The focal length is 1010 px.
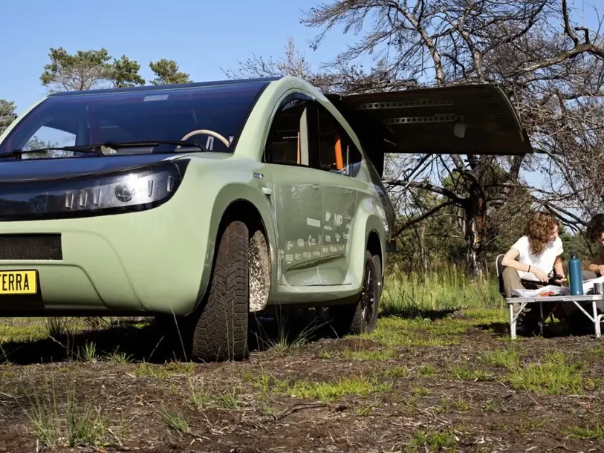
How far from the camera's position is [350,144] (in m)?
8.29

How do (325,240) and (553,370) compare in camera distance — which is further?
(325,240)

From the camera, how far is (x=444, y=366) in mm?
5591

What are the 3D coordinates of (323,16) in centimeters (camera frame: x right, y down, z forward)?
(42, -411, 1981)

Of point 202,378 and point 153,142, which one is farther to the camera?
point 153,142

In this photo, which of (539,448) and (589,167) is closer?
(539,448)

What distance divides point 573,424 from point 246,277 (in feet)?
7.04

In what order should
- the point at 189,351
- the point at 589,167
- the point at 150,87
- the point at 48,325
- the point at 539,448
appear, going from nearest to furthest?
the point at 539,448 < the point at 189,351 < the point at 150,87 < the point at 48,325 < the point at 589,167

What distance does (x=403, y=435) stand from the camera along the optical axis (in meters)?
3.59

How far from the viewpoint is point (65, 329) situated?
27.0 feet

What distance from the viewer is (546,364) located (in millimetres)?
5434

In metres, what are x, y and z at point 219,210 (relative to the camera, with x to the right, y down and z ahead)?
(-0.43, -0.08, 5.24)

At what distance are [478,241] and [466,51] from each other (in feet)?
11.1

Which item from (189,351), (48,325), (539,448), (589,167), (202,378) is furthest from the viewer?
(589,167)

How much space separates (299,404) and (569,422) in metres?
1.06

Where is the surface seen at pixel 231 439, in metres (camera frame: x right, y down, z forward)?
(-0.25, 0.74, 3.51)

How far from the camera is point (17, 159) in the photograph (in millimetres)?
6045

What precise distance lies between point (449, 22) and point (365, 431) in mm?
15151

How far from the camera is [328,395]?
4.37 metres

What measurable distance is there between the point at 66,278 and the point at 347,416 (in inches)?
70.7

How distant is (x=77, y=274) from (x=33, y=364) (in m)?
1.00

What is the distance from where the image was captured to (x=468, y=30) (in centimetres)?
1772

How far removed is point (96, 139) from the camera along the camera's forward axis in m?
6.34
